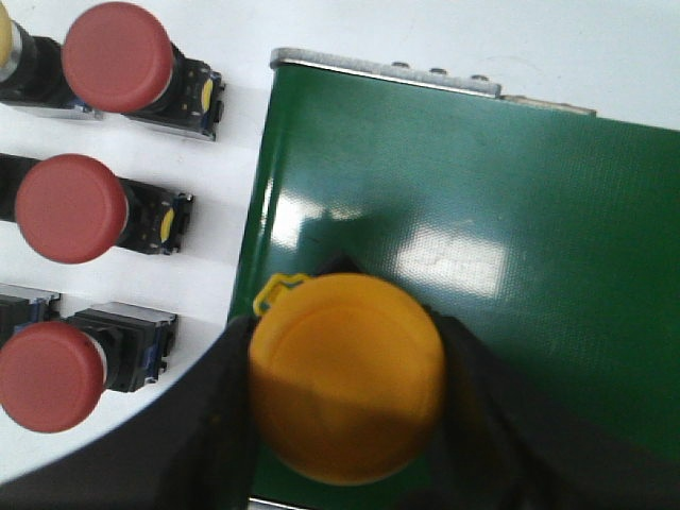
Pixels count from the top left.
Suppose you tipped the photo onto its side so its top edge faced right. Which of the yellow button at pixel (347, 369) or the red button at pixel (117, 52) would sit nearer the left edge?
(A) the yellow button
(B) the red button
A

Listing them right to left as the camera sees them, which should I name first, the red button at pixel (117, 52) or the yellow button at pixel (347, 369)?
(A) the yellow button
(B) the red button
A

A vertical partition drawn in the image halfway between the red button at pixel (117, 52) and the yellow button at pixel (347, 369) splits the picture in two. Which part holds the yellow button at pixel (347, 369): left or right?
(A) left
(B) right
B

